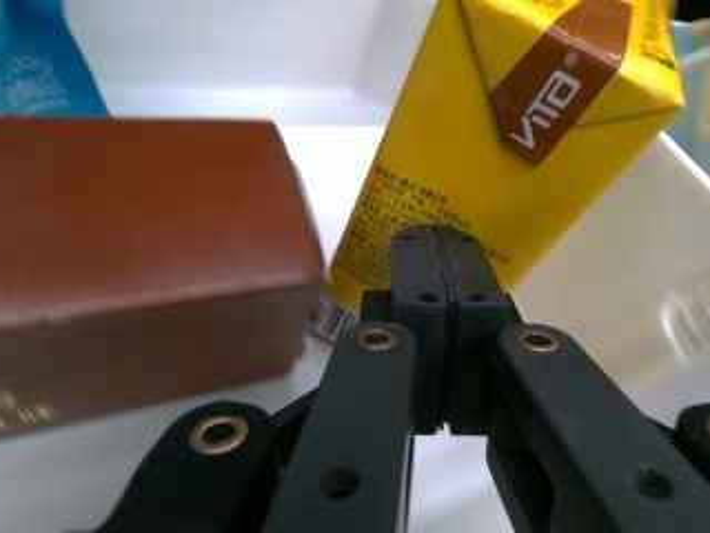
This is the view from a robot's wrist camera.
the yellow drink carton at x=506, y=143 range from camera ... 8 cm
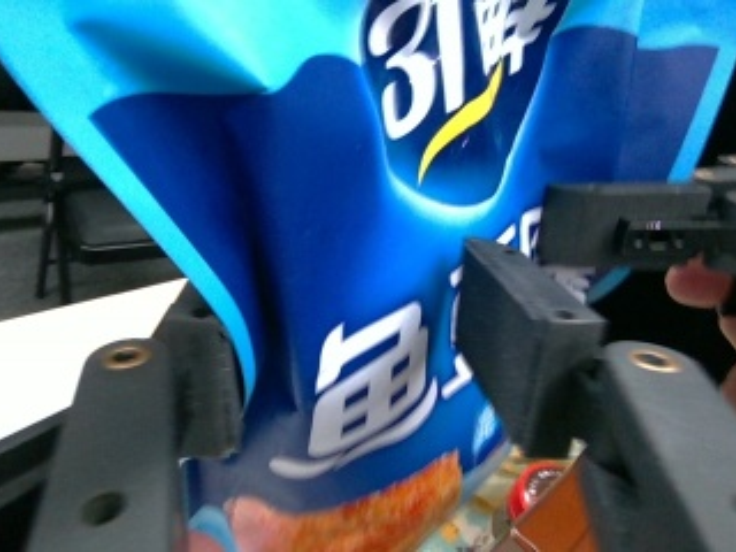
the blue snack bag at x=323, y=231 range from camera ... 9 cm
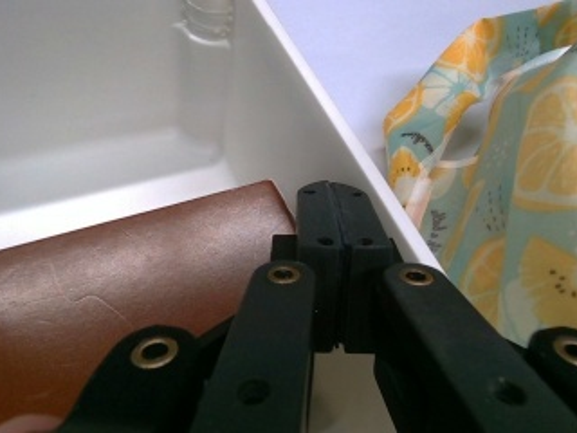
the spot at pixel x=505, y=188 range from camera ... 13 cm
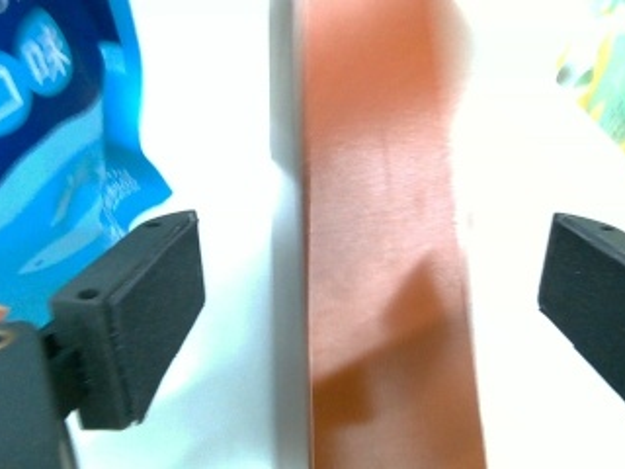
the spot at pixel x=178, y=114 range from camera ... 20 cm
